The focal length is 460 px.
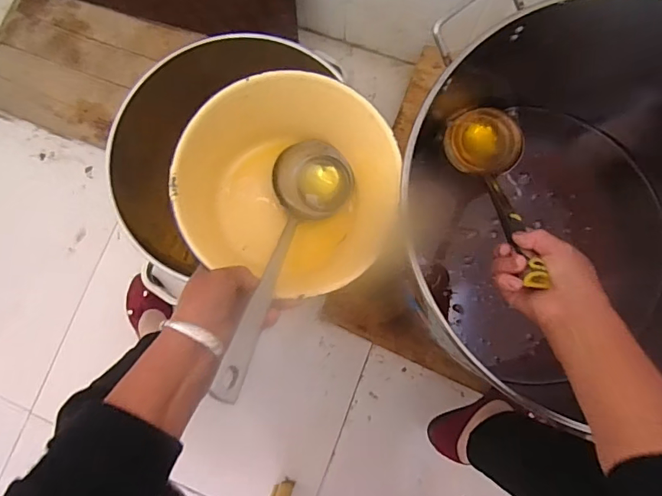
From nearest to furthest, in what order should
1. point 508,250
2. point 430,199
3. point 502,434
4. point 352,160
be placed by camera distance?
point 508,250 → point 352,160 → point 502,434 → point 430,199

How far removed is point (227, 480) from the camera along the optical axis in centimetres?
89.5

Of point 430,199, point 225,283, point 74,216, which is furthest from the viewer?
point 74,216

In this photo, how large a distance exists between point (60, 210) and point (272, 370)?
0.594 meters

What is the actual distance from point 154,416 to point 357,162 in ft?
1.079

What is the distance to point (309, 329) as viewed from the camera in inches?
36.40

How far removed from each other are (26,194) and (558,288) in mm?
1088

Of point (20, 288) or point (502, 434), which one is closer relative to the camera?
point (502, 434)

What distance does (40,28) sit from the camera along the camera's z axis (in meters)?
1.000

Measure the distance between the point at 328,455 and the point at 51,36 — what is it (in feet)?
3.583

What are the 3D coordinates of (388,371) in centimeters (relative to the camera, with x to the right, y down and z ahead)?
(11.2, 24.1, 90.7)

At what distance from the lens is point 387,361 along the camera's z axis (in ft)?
2.988

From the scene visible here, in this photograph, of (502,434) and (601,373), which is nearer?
(601,373)

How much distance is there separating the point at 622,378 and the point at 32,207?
1.125 metres

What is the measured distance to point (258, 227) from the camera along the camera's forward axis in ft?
1.739

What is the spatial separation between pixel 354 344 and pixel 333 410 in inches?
5.20

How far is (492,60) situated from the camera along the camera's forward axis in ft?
2.320

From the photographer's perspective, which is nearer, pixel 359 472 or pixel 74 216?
pixel 359 472

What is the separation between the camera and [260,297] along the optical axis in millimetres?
404

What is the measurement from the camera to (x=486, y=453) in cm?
69.8

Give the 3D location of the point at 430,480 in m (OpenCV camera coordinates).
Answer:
(0.184, 0.434, 0.872)

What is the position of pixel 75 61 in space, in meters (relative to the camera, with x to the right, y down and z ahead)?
(-0.574, -0.420, 0.990)

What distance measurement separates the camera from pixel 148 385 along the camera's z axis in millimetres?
321
